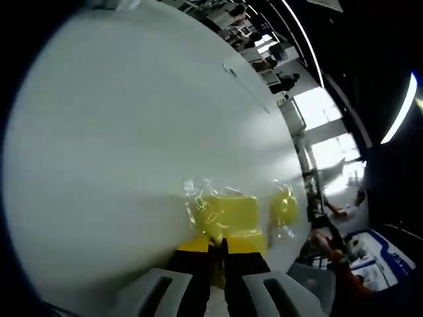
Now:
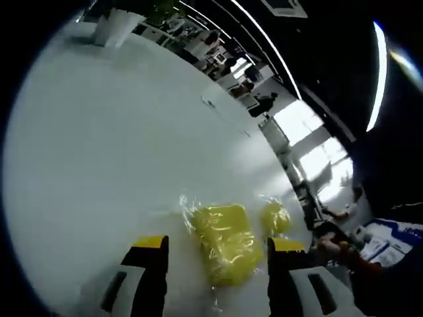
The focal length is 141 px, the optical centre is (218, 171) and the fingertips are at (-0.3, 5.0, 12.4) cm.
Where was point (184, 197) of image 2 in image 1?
[191, 183]
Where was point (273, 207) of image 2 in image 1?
[284, 195]
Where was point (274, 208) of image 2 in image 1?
[285, 196]
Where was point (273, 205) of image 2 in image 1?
[285, 193]
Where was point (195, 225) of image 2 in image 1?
[199, 219]
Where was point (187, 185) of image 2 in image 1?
[198, 163]
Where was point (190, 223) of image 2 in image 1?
[193, 216]
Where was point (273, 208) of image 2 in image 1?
[284, 196]
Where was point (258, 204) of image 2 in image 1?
[268, 188]
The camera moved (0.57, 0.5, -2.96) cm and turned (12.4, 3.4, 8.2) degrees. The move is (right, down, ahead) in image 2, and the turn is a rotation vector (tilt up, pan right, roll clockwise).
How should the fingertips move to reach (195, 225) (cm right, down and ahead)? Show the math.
Same point in image 1: (199, 219)
Lens distortion: too large to triangulate
Depth: about 13.9 cm
Right of the camera: about -2.4 cm
Down from the camera: about 5.7 cm
Offset = (right, down, depth) - fingertips = (-2.4, 5.7, 13.9) - (-0.3, 5.0, 12.4) = (-2.1, 0.7, 1.5) cm
Between the fingers? maybe
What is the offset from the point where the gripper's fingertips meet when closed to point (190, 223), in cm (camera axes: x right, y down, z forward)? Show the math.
Same point in image 1: (193, 216)
Lens distortion: too large to triangulate
Depth: about 13.8 cm
Right of the camera: about -3.0 cm
Down from the camera: about 5.4 cm
Offset = (right, down, depth) - fingertips = (-3.0, 5.4, 13.8) - (-0.3, 5.0, 12.4) = (-2.7, 0.4, 1.4) cm
Between the fingers? maybe
